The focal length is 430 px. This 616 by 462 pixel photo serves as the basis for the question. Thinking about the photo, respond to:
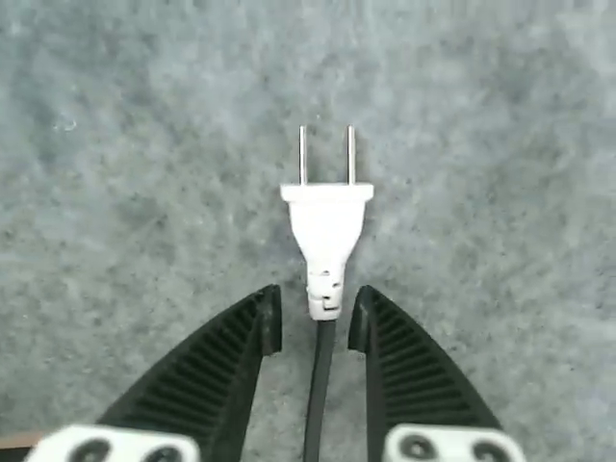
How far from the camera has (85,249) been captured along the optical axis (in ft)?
0.393

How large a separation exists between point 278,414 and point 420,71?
0.113m

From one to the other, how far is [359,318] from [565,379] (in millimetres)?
87

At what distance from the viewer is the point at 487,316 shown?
0.458 feet

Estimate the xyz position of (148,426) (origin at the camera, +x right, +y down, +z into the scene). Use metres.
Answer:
(-0.031, 0.035, 0.079)

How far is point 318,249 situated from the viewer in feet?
0.377

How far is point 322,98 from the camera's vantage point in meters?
0.115

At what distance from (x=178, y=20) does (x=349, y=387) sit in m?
0.117

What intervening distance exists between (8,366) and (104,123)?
79mm

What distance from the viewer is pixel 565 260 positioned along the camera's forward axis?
0.449 ft

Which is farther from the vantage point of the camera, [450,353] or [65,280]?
[450,353]

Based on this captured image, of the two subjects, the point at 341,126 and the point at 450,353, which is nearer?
the point at 341,126

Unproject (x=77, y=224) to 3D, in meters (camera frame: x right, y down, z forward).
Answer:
(-0.065, -0.002, 0.118)

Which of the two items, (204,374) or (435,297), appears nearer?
(204,374)

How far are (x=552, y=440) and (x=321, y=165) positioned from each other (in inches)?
5.21

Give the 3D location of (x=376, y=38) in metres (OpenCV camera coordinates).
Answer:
(0.015, -0.050, 0.112)

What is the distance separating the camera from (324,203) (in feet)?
0.363

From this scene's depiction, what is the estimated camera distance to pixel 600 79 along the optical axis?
0.121m

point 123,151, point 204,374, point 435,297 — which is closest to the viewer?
point 204,374

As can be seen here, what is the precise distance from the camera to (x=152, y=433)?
0.249 feet

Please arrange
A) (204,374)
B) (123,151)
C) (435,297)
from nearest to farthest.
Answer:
1. (204,374)
2. (123,151)
3. (435,297)

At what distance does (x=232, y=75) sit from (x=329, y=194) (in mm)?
39

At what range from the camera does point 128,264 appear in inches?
4.82
